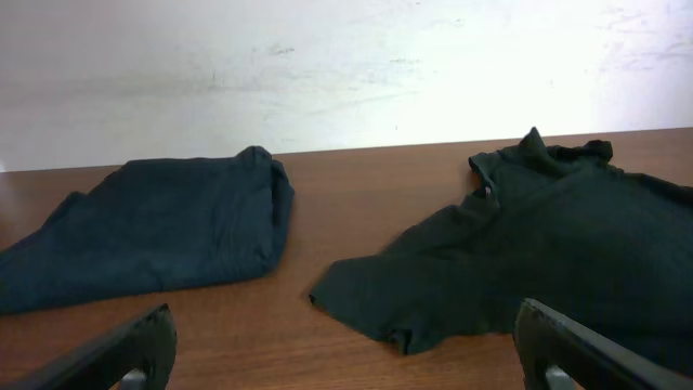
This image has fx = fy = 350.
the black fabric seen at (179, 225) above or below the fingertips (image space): above
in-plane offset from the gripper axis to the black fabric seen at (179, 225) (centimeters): left by 17.8 / down by 12.0
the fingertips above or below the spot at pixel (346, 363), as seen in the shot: above
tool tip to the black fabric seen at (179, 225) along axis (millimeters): 248
